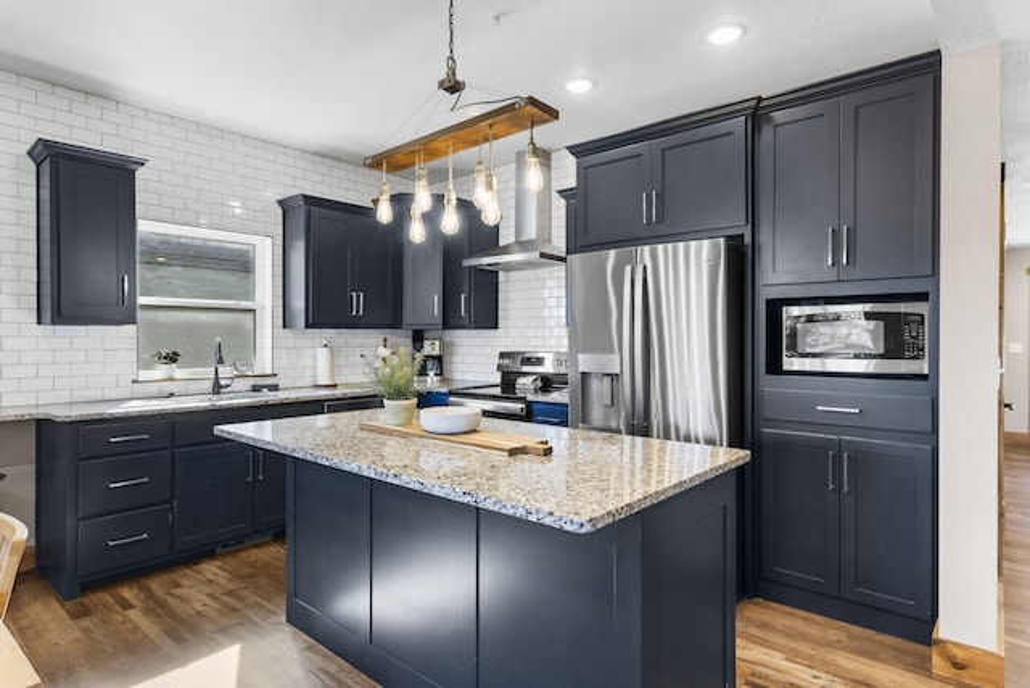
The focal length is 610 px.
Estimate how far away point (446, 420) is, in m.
2.420
